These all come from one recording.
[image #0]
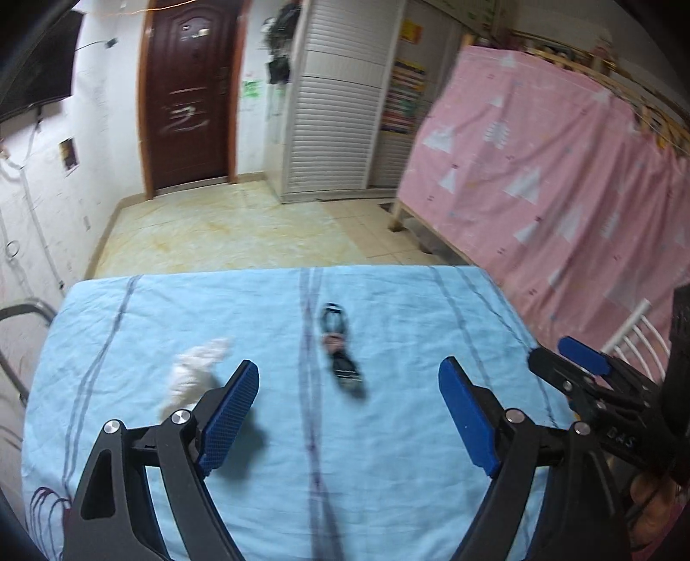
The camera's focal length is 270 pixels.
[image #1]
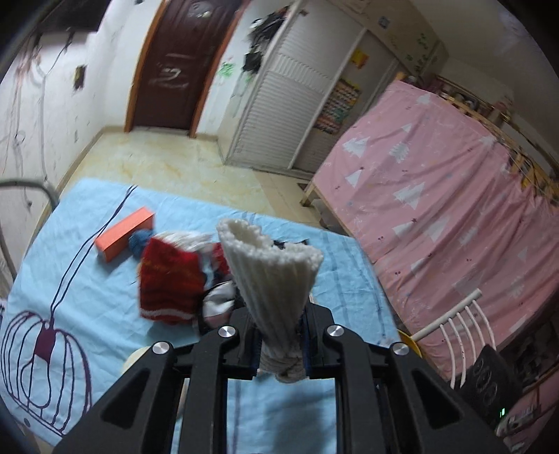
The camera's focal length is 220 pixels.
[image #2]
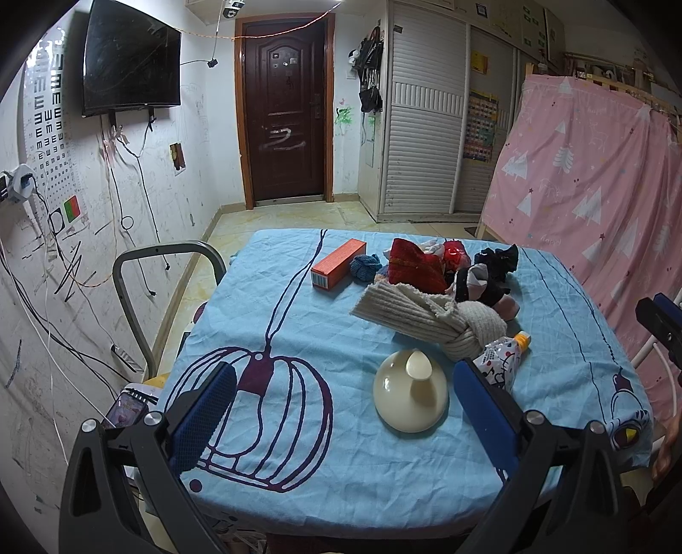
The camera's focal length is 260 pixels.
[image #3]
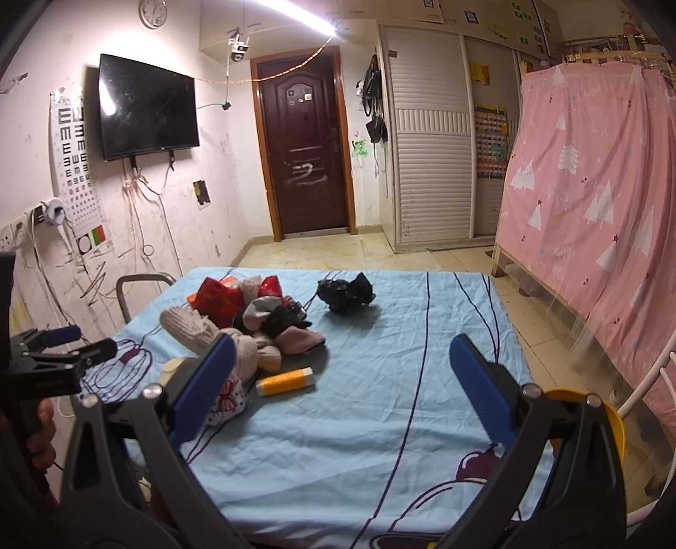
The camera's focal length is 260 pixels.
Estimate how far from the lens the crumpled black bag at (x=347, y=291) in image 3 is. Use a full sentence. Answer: The crumpled black bag at (x=347, y=291) in image 3 lies at roughly 32.4 cm from the camera.
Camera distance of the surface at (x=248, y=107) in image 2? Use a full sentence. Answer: From where the picture was taken, the surface at (x=248, y=107) in image 2 is about 190.7 cm away.
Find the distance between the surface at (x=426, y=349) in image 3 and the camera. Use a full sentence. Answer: The surface at (x=426, y=349) in image 3 appears at a camera distance of 26.6 cm.
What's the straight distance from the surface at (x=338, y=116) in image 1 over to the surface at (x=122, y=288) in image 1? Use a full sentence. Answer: distance from the surface at (x=338, y=116) in image 1 to the surface at (x=122, y=288) in image 1 is roughly 252.2 cm
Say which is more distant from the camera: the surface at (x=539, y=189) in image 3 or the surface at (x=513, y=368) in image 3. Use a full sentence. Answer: Of the surface at (x=539, y=189) in image 3 and the surface at (x=513, y=368) in image 3, the one with the larger depth is the surface at (x=539, y=189) in image 3.
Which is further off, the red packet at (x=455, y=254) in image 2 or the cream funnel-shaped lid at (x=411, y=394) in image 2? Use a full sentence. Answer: Of the red packet at (x=455, y=254) in image 2 and the cream funnel-shaped lid at (x=411, y=394) in image 2, the more distant from the viewpoint is the red packet.
